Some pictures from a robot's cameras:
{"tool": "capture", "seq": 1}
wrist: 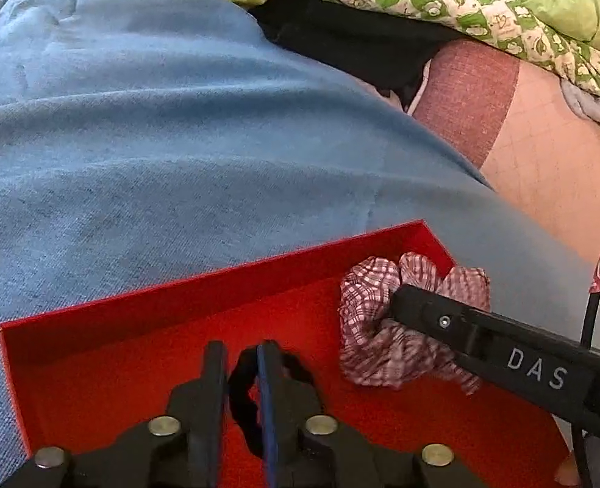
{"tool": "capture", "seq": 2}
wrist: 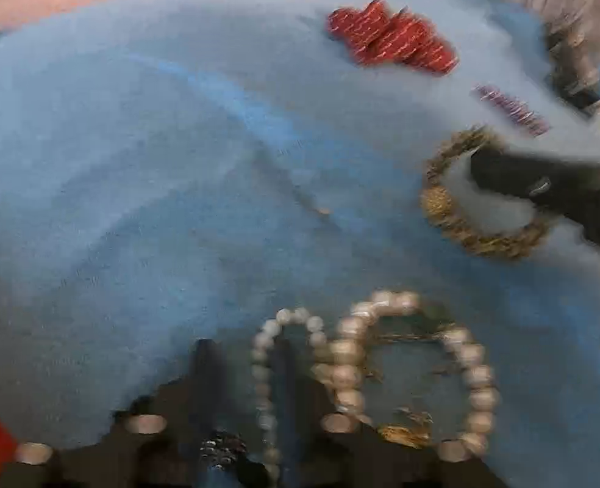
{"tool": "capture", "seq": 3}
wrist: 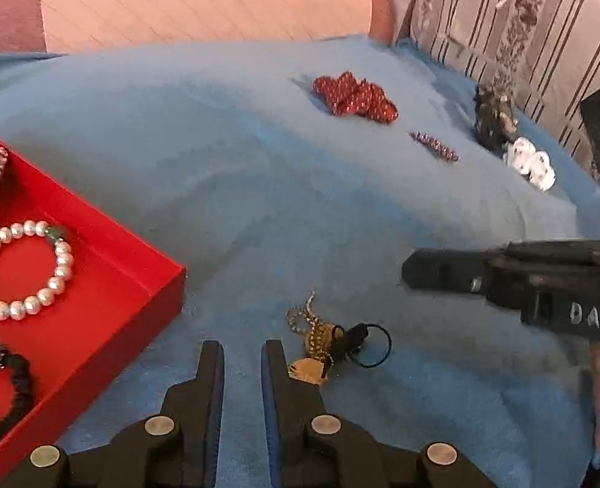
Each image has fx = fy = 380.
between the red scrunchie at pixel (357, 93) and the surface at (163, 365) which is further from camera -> red scrunchie at pixel (357, 93)
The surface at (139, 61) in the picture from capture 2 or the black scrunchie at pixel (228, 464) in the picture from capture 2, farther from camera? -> surface at (139, 61) in the picture from capture 2
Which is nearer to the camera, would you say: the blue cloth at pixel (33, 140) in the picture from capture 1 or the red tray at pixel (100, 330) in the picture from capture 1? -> red tray
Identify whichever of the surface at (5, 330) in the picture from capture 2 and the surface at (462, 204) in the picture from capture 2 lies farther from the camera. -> surface at (462, 204) in the picture from capture 2
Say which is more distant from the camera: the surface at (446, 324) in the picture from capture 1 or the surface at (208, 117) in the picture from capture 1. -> surface at (208, 117) in the picture from capture 1
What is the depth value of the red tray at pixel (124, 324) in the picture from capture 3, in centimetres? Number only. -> 13.8
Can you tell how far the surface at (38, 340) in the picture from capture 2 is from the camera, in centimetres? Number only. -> 11.2
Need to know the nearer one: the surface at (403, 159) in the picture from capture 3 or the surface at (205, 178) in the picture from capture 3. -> surface at (205, 178) in the picture from capture 3
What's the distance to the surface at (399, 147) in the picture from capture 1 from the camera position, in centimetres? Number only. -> 37.3
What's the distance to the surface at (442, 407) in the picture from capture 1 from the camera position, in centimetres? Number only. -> 18.4
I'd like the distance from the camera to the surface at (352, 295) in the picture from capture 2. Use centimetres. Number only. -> 14.3
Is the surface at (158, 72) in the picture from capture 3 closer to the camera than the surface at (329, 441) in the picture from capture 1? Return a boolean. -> false
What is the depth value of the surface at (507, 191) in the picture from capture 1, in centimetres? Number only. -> 47.2
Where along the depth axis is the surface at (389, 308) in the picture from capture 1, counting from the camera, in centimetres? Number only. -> 16.6
